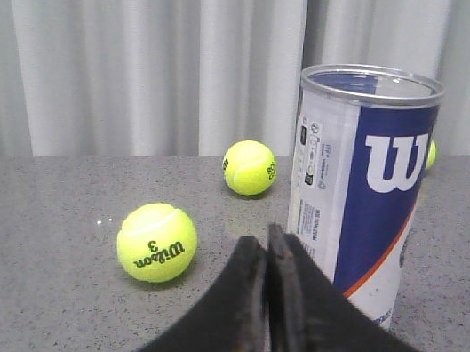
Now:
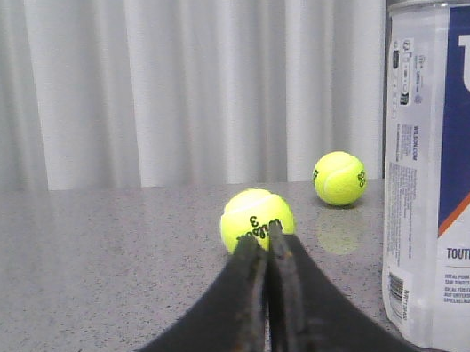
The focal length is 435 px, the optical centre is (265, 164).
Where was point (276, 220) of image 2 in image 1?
[177, 244]
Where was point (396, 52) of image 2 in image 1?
[304, 128]
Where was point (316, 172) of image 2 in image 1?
[226, 162]
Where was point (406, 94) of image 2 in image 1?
[311, 175]
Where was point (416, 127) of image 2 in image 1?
[317, 210]
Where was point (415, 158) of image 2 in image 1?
[314, 239]
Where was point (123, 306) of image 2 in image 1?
[5, 345]
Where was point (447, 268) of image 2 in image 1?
hidden
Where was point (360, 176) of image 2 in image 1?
[270, 169]
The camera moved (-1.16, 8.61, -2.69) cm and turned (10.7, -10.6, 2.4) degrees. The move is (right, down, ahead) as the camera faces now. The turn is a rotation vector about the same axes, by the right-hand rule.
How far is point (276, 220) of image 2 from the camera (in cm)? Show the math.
Match in image 1: (177, 244)
Lens distortion: small
Without the rotation = (177, 244) rotated by (-10.7, 10.6, -2.4) degrees = (262, 332)
Disparity in y = 332 - 220 = 112 px
Pixels from centre = 332 - 164 = 168 px
Depth = (focal length * move down - pixels from centre * move ahead) / disparity = (435 * 8.61 - 168 * (-2.69)) / 112 = (3745.35 - (-451.92)) / 112 = 4197.27 / 112 = 37.5 cm
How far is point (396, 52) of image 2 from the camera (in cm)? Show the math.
Match in image 1: (304, 128)
Lens distortion: small
Without the rotation = (304, 128) rotated by (-10.7, 10.6, -2.4) degrees = (388, 206)
Disparity in y = 206 - 52 = 154 px
Pixels from centre = 206 - 164 = 42 px
Depth = (focal length * move down - pixels from centre * move ahead) / disparity = (435 * 8.61 - 42 * (-2.69)) / 154 = (3745.35 - (-112.98)) / 154 = 3858.33 / 154 = 25.1 cm
